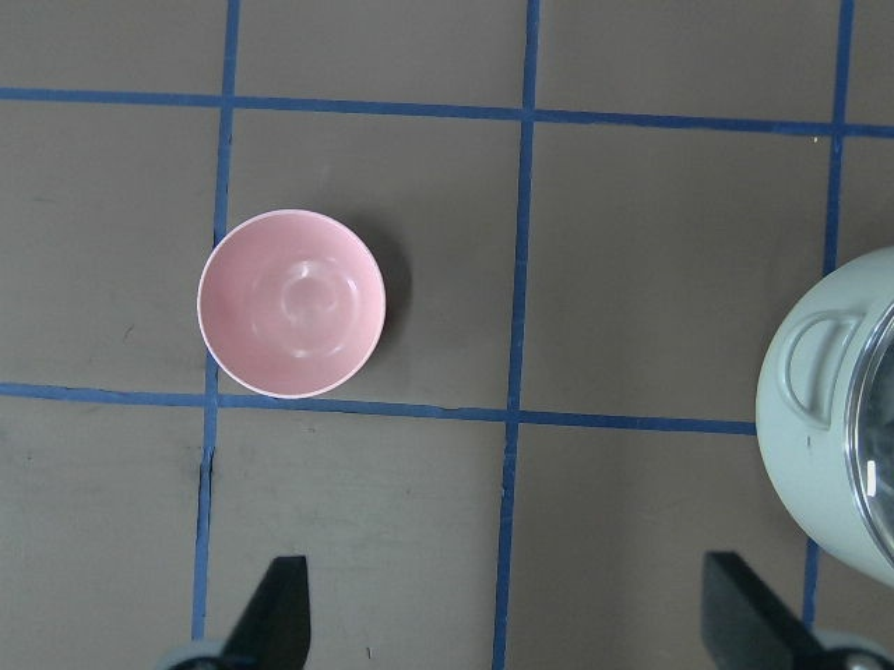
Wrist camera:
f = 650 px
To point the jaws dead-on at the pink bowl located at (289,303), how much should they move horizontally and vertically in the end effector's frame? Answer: 14.0 cm to the left, 4.7 cm up.
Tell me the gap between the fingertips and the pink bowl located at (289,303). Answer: 38.6 cm.
